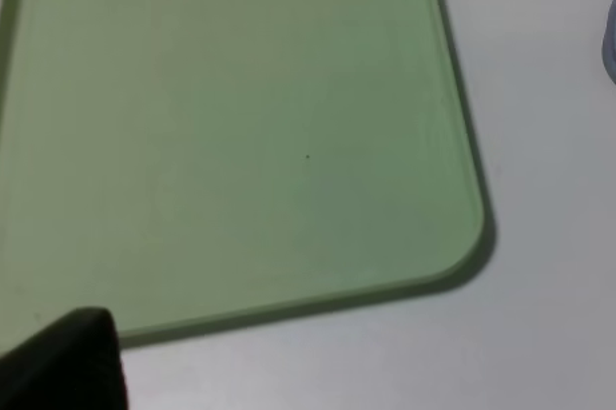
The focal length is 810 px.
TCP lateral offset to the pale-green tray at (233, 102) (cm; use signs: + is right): -10.9
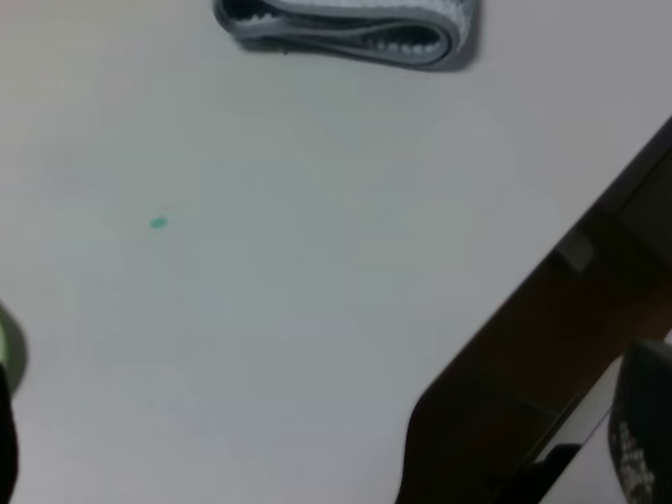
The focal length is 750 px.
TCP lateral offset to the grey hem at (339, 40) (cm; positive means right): +3.4
